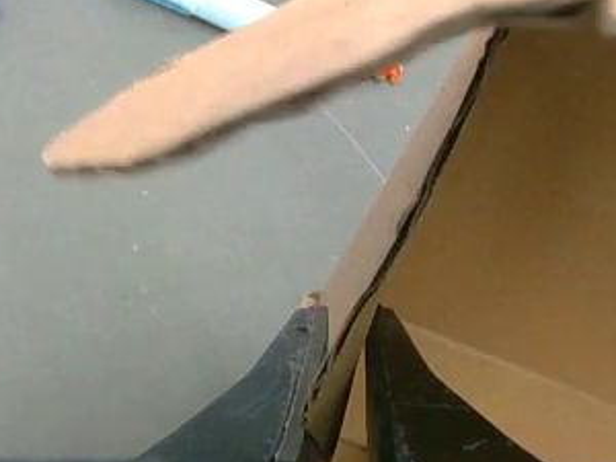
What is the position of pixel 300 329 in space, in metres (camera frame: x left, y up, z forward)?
(0.001, -0.016, 0.131)

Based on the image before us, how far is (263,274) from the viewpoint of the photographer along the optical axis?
0.318m

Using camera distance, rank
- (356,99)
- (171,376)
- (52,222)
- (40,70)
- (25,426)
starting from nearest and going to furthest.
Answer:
(25,426)
(171,376)
(52,222)
(40,70)
(356,99)

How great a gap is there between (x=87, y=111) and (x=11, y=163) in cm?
4.2

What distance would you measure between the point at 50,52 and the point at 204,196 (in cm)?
9.7

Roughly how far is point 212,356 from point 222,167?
90mm

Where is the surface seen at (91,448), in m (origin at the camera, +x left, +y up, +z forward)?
(0.069, -0.070, 0.259)

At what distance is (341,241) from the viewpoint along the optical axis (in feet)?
1.117

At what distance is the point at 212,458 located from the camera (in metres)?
0.081

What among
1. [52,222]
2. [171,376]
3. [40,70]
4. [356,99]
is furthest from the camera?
[356,99]

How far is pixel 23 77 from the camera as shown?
1.121 ft

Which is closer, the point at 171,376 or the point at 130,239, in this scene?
the point at 171,376

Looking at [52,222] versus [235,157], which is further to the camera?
[235,157]

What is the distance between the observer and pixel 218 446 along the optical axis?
8.5 centimetres

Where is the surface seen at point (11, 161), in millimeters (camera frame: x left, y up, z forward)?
(115, 27, 315)

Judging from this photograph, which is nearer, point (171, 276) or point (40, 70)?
point (171, 276)

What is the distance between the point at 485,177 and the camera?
17.3cm

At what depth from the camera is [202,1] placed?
385 millimetres

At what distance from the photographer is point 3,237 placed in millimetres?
295

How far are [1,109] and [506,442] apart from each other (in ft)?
0.960

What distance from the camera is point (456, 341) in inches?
8.30

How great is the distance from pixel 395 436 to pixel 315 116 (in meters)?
0.304
